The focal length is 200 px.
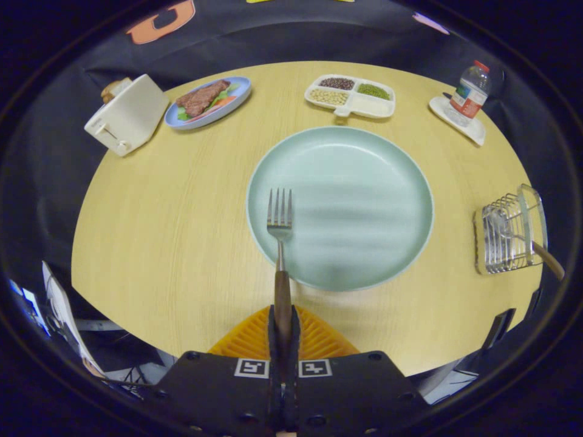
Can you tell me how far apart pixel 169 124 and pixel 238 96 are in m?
0.15

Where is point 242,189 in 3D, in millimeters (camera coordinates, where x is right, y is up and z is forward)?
(-62, 42, 241)

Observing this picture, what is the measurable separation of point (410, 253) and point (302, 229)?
12.1 cm

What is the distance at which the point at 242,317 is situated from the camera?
184mm

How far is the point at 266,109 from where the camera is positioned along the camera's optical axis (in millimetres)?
303

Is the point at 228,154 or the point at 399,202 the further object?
the point at 228,154

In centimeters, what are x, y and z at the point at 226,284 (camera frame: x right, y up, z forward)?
(-7.3, -8.5, 19.9)

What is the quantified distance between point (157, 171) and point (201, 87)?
269 millimetres

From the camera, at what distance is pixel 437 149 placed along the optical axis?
235 mm

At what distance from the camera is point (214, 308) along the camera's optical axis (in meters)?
0.19

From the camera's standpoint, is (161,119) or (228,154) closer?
(228,154)

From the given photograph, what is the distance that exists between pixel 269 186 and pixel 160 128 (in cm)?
37.2

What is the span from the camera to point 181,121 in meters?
0.32

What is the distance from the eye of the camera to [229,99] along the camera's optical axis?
31.2 cm

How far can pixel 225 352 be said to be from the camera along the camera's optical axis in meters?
0.07

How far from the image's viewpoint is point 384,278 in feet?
0.55
